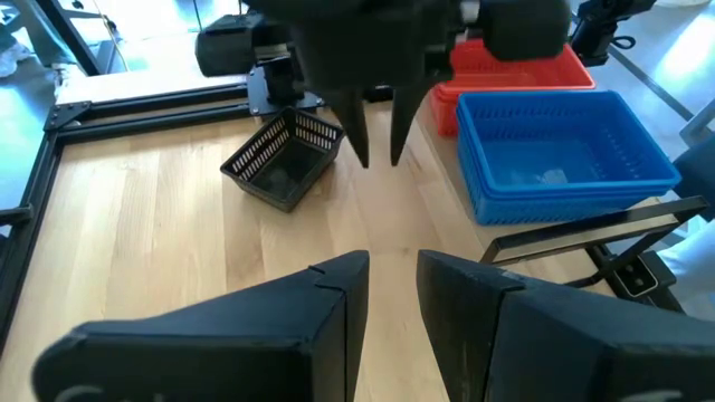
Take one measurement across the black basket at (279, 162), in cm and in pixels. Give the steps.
Physical size ≈ 12.1 cm
Edges: (258, 130), (316, 179)
Size in pixels = √((316 - 258)² + (179 - 130)²) = 76 px
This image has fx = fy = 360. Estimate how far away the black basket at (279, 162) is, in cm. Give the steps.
Distance from the camera = focal length × physical size / size in pixels = 360 × 12.1 / 76 = 57.3 cm
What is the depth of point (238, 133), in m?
0.645
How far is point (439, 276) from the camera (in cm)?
8.4
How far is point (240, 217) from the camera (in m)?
0.533
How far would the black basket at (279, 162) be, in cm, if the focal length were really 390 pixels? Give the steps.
Distance from the camera = focal length × physical size / size in pixels = 390 × 12.1 / 76 = 62.1 cm
